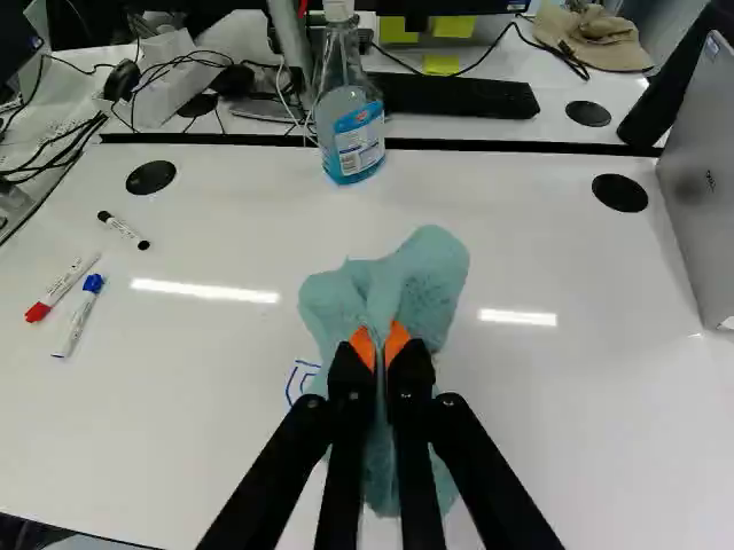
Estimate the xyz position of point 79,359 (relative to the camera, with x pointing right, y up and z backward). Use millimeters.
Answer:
(-360, -90, -322)

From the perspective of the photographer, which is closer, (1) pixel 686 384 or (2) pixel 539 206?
(1) pixel 686 384

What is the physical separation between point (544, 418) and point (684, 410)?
0.159 metres

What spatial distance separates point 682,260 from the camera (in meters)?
0.378

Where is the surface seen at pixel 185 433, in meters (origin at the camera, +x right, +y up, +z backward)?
(-0.199, -0.155, -0.282)

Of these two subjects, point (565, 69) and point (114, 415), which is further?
point (565, 69)

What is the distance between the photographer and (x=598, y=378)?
0.304m

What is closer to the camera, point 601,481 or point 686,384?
point 601,481

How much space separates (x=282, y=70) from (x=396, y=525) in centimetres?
82.4

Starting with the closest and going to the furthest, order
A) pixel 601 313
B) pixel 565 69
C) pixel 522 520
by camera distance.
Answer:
pixel 522 520 → pixel 601 313 → pixel 565 69

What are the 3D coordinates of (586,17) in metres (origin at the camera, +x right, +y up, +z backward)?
(0.507, 0.646, -0.629)

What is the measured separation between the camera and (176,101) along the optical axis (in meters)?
0.553

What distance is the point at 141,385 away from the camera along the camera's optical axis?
30.6 cm

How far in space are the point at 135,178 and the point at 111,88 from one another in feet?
0.771

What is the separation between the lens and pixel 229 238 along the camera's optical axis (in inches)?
16.40

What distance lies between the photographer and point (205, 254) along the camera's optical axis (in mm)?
403

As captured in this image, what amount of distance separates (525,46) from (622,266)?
647 mm

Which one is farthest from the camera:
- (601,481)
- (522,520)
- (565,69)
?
(565,69)

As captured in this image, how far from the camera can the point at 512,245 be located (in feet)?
1.299

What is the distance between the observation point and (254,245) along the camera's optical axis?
40.9 cm

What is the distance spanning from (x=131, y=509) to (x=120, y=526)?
0.016 metres

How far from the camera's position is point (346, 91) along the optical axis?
14.12 inches

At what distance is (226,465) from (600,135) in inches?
30.44
